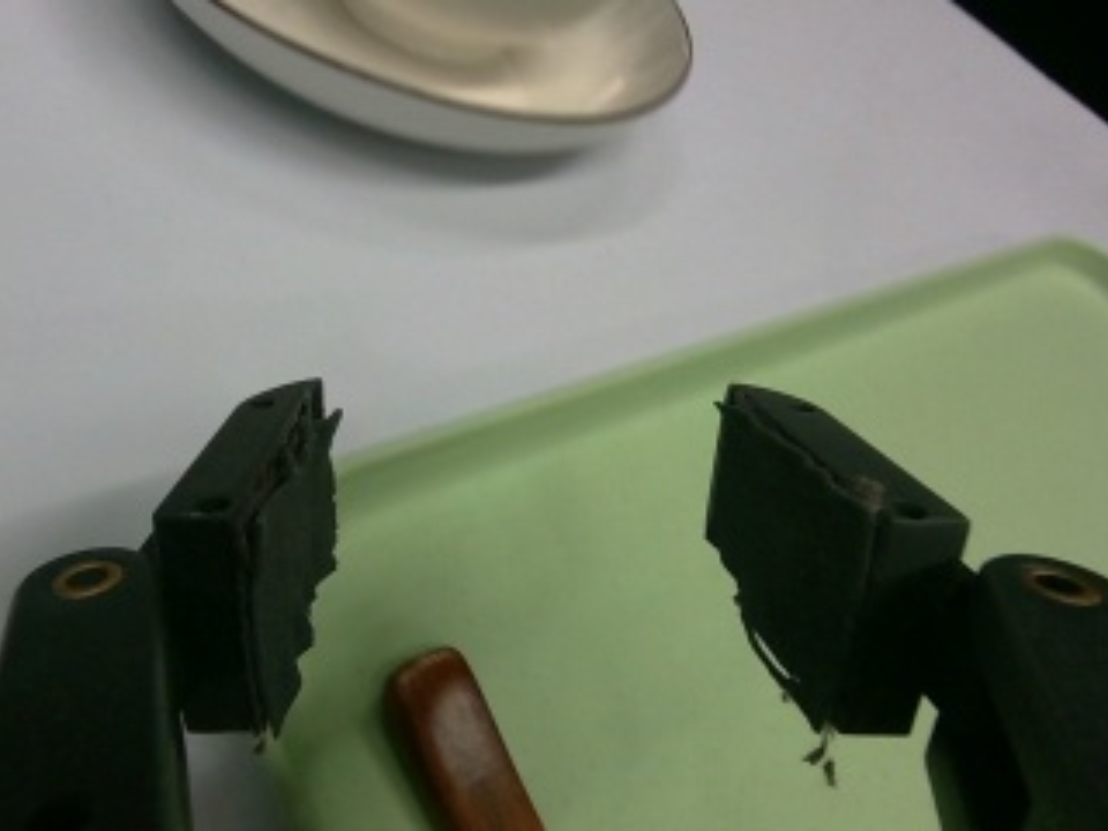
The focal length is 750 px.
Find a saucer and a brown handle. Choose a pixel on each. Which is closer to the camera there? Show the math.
Saucer: pixel (579, 67), depth ≈ 24.7 cm
Brown handle: pixel (441, 715), depth ≈ 11.9 cm
Compare the depths: 11.9 < 24.7
Closer to the camera: brown handle
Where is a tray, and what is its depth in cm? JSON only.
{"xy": [528, 555], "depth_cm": 15.0}
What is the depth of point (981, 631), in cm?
6.5
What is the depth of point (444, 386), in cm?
17.2
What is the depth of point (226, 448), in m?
0.083
